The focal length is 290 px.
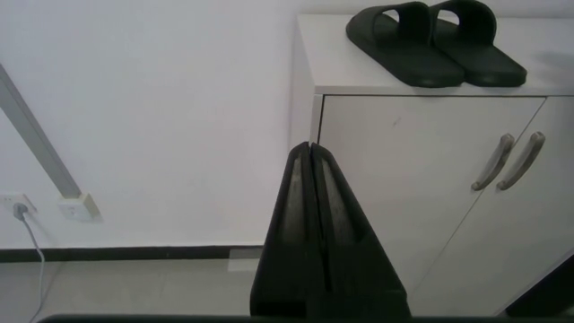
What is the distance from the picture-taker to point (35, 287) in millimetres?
777

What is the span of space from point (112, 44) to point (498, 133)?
0.57 meters

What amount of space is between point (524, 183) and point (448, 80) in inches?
8.53

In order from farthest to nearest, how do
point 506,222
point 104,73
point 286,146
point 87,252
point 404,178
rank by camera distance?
point 87,252, point 286,146, point 104,73, point 506,222, point 404,178

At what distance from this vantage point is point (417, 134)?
0.998 feet

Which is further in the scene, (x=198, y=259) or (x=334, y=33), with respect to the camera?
(x=198, y=259)

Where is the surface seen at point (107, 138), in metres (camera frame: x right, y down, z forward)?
(-0.358, -0.052, 0.587)

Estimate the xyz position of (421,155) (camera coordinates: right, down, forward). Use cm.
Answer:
(15.3, -1.0, 32.4)

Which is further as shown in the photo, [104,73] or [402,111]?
[104,73]

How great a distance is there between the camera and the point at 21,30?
46.0 centimetres

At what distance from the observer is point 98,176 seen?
0.65 m

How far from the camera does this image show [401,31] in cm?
33.3

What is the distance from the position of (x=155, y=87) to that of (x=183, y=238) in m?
0.44

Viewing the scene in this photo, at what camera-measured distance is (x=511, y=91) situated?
0.919 ft

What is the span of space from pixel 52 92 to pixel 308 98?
19.59 inches

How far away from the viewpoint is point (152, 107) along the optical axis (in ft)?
1.81

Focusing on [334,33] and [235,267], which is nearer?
[334,33]

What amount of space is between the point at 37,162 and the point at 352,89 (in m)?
0.68

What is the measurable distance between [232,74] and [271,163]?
21.3 cm

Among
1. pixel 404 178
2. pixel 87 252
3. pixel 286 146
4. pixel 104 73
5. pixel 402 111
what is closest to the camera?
pixel 402 111

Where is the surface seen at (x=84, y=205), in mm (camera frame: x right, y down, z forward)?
(-462, 96, 671)

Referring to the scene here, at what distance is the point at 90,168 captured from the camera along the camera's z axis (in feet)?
2.07

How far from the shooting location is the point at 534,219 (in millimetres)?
424
